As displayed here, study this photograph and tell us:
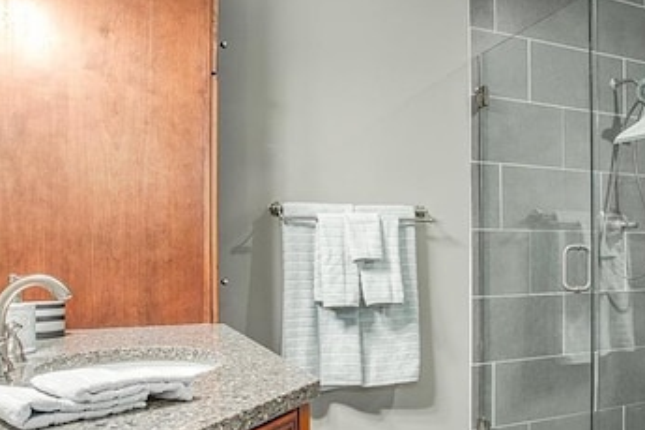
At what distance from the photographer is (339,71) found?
7.99ft

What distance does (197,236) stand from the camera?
1.85 metres

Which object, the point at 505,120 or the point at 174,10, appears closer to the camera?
the point at 174,10

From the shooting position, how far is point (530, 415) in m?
2.35

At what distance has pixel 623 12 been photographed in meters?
2.16

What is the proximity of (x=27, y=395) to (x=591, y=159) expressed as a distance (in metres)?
1.97

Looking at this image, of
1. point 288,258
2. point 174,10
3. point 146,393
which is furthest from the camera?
point 288,258

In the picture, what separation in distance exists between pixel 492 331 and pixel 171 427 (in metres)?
1.95

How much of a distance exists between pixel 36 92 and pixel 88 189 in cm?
28

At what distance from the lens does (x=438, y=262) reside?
251 cm

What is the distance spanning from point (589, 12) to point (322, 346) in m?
1.63

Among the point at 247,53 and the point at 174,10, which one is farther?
the point at 247,53

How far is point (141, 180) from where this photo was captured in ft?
5.96

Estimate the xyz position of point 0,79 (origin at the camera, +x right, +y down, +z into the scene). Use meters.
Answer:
(-0.82, -0.34, 1.74)

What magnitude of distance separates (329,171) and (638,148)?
1.17 meters

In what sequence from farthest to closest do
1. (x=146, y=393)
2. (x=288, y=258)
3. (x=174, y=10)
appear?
(x=288, y=258), (x=174, y=10), (x=146, y=393)

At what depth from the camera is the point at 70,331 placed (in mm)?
1712

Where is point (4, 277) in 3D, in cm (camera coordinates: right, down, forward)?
(-81, 17, 169)

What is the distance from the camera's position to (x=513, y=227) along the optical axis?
2437 millimetres

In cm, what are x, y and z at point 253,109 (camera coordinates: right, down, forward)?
(-24, -38, 232)

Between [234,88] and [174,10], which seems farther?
[234,88]

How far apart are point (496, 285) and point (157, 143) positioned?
1465mm

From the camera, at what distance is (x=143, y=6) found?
73.4 inches
